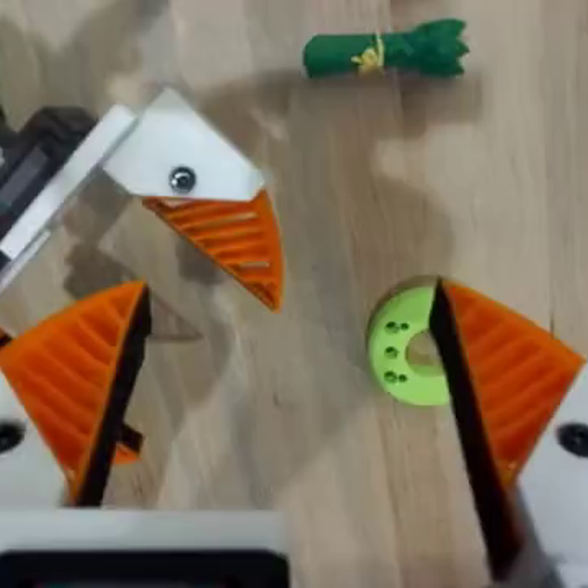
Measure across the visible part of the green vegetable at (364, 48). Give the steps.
Physical size ≈ 9.7 cm
Endpoints: (304, 48), (467, 48)
Size in the image = 467 - 304 = 163 px
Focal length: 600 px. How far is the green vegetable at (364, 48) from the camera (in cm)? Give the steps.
Depth = focal length · physical size / size in the image = 600 · 9.7 / 163 = 35.7 cm
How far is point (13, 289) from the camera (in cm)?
43.9
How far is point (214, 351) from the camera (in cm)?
45.2
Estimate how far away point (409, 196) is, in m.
0.413
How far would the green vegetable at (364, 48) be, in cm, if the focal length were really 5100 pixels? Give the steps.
Depth = focal length · physical size / size in the image = 5100 · 9.7 / 163 = 303.5 cm
